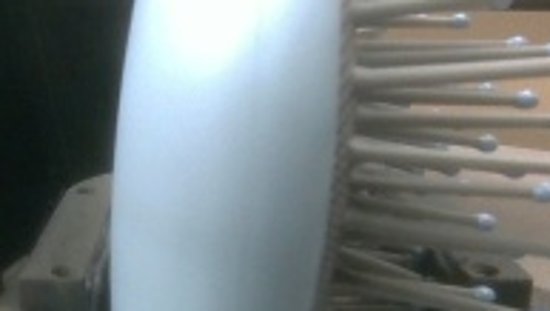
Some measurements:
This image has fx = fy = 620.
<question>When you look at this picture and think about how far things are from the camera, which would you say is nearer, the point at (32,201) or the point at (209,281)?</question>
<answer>the point at (209,281)</answer>
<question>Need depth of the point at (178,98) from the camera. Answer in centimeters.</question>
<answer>6.0 cm</answer>
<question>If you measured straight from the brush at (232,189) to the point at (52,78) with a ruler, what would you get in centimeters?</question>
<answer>141.4 cm</answer>
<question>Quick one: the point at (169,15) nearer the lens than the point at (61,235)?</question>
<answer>yes</answer>
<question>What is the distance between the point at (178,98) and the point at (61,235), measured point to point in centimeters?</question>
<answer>3.7 cm</answer>
